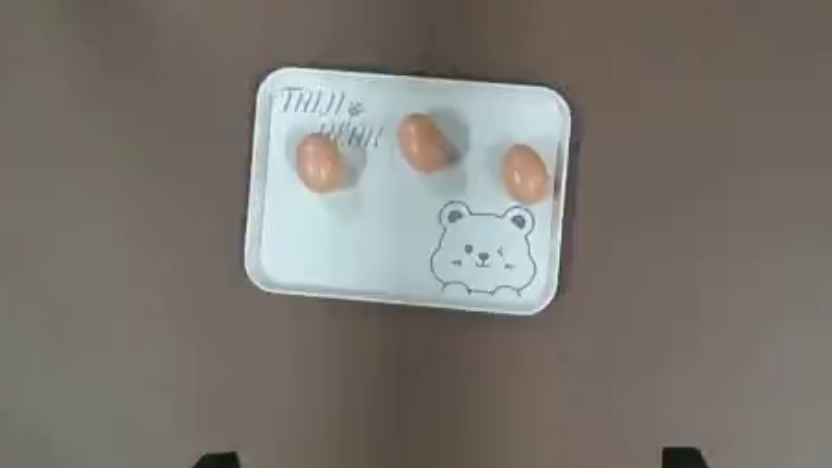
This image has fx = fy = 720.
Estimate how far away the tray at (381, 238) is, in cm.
71.5
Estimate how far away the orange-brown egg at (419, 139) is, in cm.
67.3
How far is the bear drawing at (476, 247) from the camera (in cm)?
71.2
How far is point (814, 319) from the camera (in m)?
0.689
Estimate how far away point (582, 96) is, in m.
0.701
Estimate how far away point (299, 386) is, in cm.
70.9
